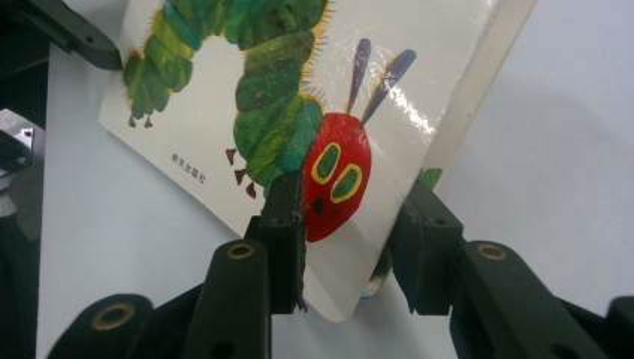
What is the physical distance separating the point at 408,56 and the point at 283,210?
0.051 meters

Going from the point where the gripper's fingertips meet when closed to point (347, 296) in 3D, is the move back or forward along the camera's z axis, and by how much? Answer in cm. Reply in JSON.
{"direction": "back", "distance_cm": 1.9}

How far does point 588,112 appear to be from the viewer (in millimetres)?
149

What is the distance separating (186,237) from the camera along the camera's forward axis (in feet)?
0.509

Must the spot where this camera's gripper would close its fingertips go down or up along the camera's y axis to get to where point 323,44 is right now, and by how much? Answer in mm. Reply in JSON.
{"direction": "up", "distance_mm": 48}

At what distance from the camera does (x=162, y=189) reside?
6.75 inches

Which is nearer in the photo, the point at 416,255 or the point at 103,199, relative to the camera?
the point at 416,255

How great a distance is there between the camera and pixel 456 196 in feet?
0.462

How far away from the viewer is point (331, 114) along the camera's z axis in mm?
94

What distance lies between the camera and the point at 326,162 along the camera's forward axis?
0.310 ft

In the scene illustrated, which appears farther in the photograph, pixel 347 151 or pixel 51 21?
pixel 51 21

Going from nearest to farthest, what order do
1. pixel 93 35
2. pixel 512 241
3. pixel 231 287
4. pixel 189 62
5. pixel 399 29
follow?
pixel 231 287
pixel 399 29
pixel 512 241
pixel 189 62
pixel 93 35

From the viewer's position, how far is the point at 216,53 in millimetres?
141

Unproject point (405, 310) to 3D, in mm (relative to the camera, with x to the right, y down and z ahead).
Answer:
(34, 50, 123)

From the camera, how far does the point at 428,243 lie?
7.4 centimetres

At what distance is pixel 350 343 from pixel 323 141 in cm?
7.8

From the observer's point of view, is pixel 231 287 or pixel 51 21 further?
pixel 51 21

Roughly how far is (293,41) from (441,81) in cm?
4.7

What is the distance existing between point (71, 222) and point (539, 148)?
0.235 metres

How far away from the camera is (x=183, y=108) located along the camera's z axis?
15.3cm

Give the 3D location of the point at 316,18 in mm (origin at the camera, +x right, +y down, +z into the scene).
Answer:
(0, -48, 96)

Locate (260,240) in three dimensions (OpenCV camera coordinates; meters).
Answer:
(-0.013, 0.014, 0.075)

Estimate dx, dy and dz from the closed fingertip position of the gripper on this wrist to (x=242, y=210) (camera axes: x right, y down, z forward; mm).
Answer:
(-36, 3, 10)

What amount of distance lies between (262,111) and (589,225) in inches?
5.23

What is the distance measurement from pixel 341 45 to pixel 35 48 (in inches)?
12.02

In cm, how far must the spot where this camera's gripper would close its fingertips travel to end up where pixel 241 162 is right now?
4.0

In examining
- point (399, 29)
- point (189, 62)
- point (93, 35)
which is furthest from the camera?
point (93, 35)
